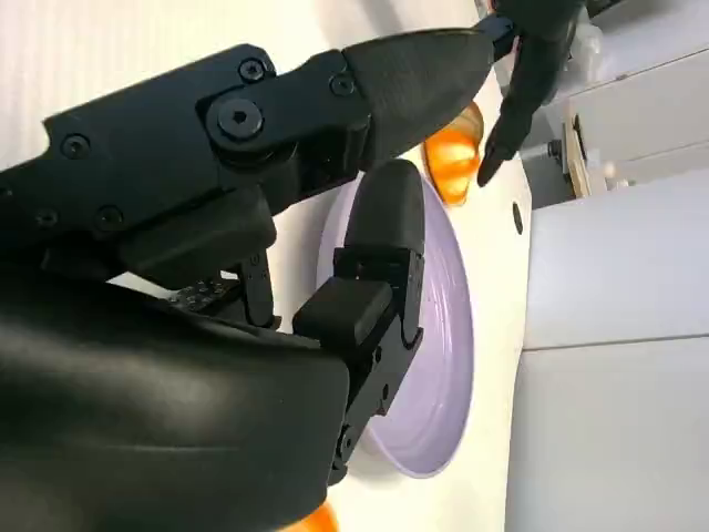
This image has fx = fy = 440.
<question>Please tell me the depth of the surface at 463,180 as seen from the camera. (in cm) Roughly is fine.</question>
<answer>45 centimeters.</answer>
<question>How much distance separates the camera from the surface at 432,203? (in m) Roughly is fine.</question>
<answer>0.38 meters.</answer>
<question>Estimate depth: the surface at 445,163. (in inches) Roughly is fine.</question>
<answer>17 inches.</answer>
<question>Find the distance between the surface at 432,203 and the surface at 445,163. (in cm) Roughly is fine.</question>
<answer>7 centimeters.</answer>
